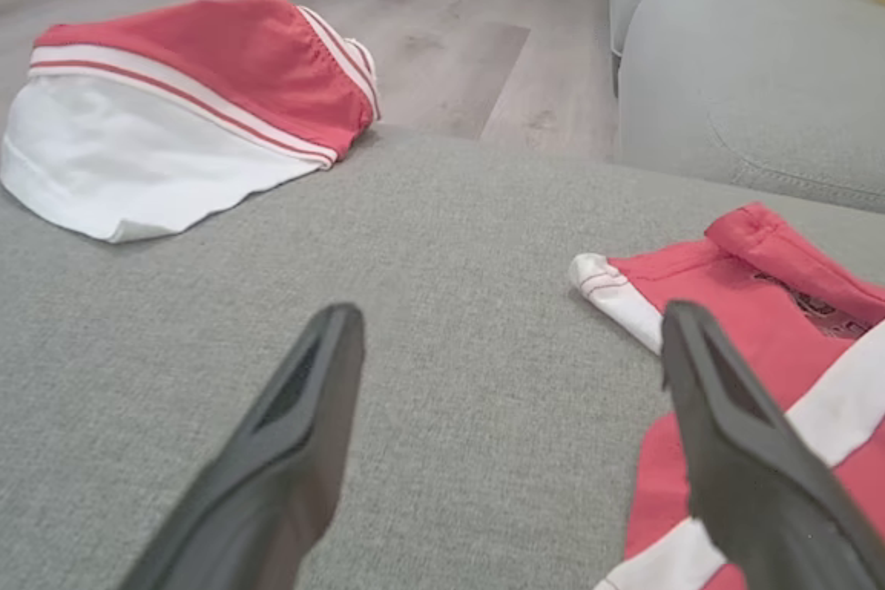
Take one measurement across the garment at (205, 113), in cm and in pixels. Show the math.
Actual size: about 19.5 cm
Endpoints: (3, 149), (375, 84)
Apparent size = sqrt((375 - 3)^2 + (149 - 84)^2) = 378 px
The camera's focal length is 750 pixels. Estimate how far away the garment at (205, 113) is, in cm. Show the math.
Depth = focal length * actual size / apparent size = 750 * 19.5 / 378 = 38.7 cm
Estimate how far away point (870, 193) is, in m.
0.63
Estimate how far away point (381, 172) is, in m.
0.41
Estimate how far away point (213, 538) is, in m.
0.07
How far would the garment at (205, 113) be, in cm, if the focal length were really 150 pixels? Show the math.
Depth = focal length * actual size / apparent size = 150 * 19.5 / 378 = 7.7 cm
